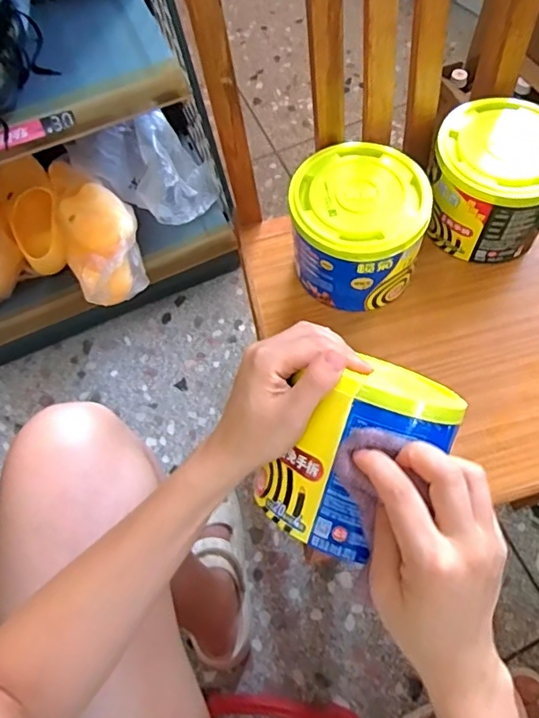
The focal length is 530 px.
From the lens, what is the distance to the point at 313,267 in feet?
1.68

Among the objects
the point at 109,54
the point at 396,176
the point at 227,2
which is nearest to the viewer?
the point at 396,176

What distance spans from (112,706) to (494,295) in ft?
1.72

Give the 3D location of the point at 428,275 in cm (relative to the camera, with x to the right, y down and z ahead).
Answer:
(18.1, -9.8, 57.8)

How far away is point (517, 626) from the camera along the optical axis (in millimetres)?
836

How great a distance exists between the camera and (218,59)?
421 mm

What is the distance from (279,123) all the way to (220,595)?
1.00 metres

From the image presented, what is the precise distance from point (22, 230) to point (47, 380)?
28.0cm

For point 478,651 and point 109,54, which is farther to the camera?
point 109,54

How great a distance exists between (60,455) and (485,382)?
40.8 centimetres

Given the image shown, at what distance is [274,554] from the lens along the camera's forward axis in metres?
0.89

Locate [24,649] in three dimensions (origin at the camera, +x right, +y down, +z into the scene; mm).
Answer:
(-155, 181, 379)

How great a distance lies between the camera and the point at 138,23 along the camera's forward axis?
2.372 feet

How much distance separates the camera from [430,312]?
562 millimetres

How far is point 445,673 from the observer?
0.32 metres

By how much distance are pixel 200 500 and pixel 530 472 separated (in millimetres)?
299

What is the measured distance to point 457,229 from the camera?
1.770ft

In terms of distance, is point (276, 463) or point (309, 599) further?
point (309, 599)

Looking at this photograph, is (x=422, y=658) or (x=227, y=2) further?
(x=227, y=2)

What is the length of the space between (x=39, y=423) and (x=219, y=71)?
1.170 ft

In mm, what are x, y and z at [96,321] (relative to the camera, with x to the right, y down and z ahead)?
(-335, -85, 1050)

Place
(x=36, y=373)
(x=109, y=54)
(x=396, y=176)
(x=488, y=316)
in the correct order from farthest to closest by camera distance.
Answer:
(x=36, y=373)
(x=109, y=54)
(x=488, y=316)
(x=396, y=176)

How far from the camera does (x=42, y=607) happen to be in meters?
0.39
